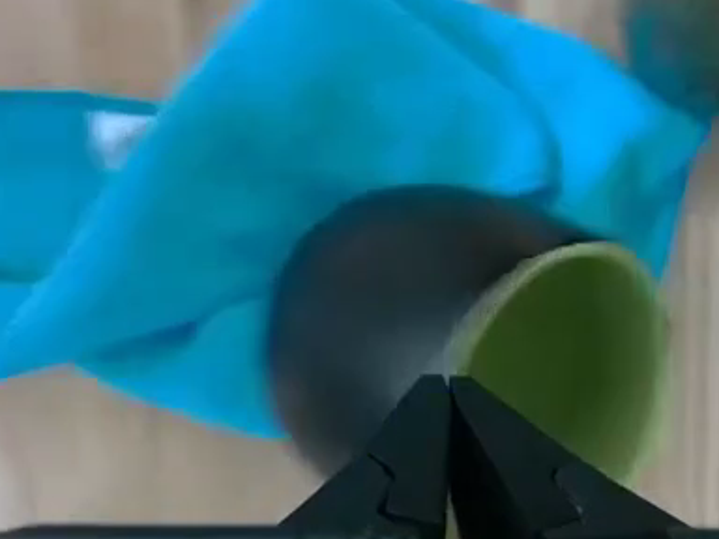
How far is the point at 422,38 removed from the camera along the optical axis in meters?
0.226

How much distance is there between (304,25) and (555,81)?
0.095 m

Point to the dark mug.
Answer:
[435,334]

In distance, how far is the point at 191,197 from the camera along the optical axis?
0.227 m

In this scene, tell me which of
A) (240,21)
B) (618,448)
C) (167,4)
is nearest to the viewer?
(618,448)

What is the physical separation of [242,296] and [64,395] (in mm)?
96

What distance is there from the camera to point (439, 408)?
0.087 m

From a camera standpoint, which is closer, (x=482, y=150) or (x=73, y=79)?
(x=482, y=150)

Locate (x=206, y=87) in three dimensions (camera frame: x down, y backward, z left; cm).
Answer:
(-6.5, -22.6, 5.4)

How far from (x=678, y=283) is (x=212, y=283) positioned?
0.186 metres

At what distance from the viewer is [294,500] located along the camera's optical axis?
256 millimetres

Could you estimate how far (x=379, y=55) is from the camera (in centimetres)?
22.5

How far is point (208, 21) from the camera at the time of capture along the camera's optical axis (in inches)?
9.75

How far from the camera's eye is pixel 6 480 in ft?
0.868

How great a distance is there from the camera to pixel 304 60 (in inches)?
8.84

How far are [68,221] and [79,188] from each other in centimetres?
1.4

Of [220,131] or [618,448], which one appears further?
[220,131]

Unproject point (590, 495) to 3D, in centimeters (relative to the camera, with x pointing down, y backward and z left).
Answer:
(2.4, -6.2, -2.5)
